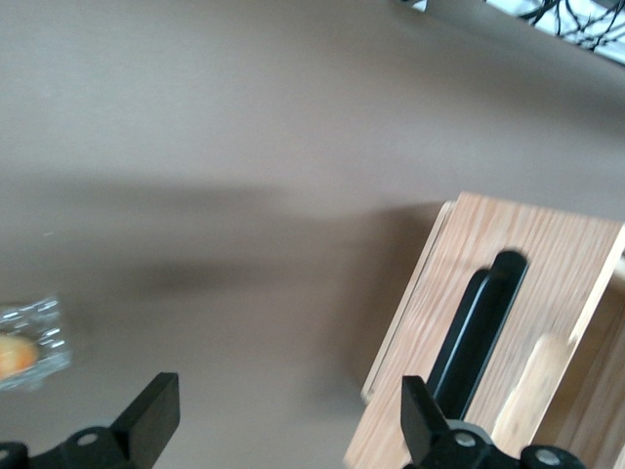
### From the camera, how far is the surface at (366, 317)? I need it in cm.
59.2 cm.

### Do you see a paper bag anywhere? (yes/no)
No.

### At what distance from the camera does the surface at (552, 267) appear? I need it in cm.
29.6 cm.

### Point to the handle, then give the depth in cm. If it isn't there, say "skip".
(479, 322), 27.7 cm

